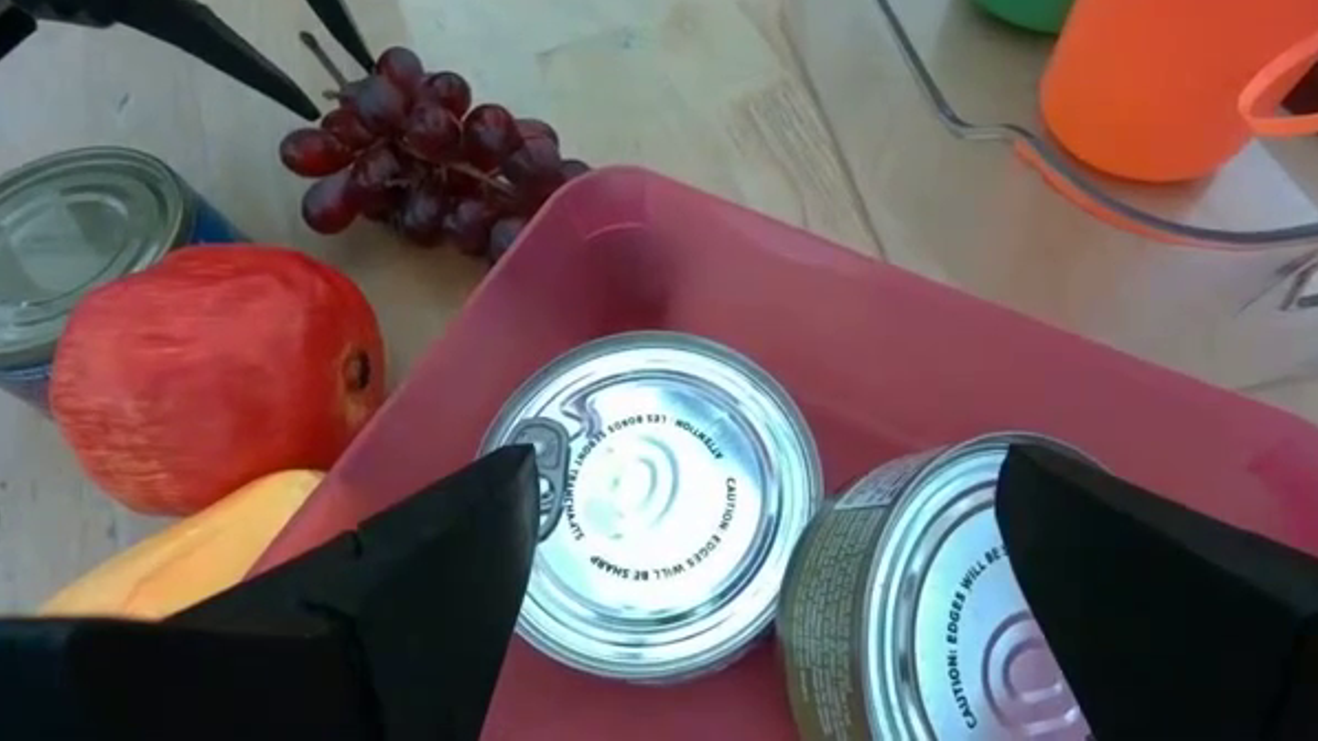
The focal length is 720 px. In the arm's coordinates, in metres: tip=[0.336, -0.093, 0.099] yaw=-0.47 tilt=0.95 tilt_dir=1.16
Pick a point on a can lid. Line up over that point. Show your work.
Can lid: at (87, 208)
Going straight down, the gripper lands at: (767, 578)
Offset right in the picture ≈ -0.206 m
Offset up in the picture ≈ 0.112 m
Picture right, in the arm's axes = (cos(yaw), sin(yaw)) = (cos(-0.47), sin(-0.47)) = (0.892, -0.453)
Picture up, in the arm's axes = (-sin(yaw), cos(yaw)) = (0.453, 0.892)
Move = offset right × picture right + offset up × picture up = -0.206 × (0.892, -0.453) + 0.112 × (0.453, 0.892) = (-0.133, 0.193) m
New position = tip + move = (0.336, -0.093) + (-0.133, 0.193) = (0.203, 0.100) m
Distance to move = √((-0.133)² + 0.193²) = 0.234 m
Lined up before moving (within 0.02 m)? 0.234 ≥ 0.02, so no
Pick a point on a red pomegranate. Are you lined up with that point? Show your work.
Red pomegranate: at (219, 353)
Going straight down, the gripper lands at: (767, 578)
Offset right in the picture ≈ -0.126 m
Offset up in the picture ≈ 0.045 m
Picture right, in the arm's axes = (cos(yaw), sin(yaw)) = (cos(-0.47), sin(-0.47)) = (0.892, -0.453)
Picture up, in the arm's axes = (-sin(yaw), cos(yaw)) = (0.453, 0.892)
Move = offset right × picture right + offset up × picture up = -0.126 × (0.892, -0.453) + 0.045 × (0.453, 0.892) = (-0.092, 0.097) m
New position = tip + move = (0.336, -0.093) + (-0.092, 0.097) = (0.244, 0.004) m
Distance to move = √((-0.092)² + 0.097²) = 0.134 m
Lined up (within 0.02 m)? 0.134 ≥ 0.02, so no
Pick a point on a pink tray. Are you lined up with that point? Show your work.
Pink tray: at (915, 367)
Going straight down, the gripper lands at: (767, 578)
Offset right in the picture ≈ 0.038 m
Offset up in the picture ≈ 0.049 m
Picture right, in the arm's axes = (cos(yaw), sin(yaw)) = (cos(-0.47), sin(-0.47)) = (0.892, -0.453)
Picture up, in the arm's axes = (-sin(yaw), cos(yaw)) = (0.453, 0.892)
Move = offset right × picture right + offset up × picture up = 0.038 × (0.892, -0.453) + 0.049 × (0.453, 0.892) = (0.056, 0.026) m
New position = tip + move = (0.336, -0.093) + (0.056, 0.026) = (0.392, -0.067) m
Distance to move = √(0.056² + 0.026²) = 0.062 m
Lined up (within 0.02 m)? 0.062 ≥ 0.02, so no
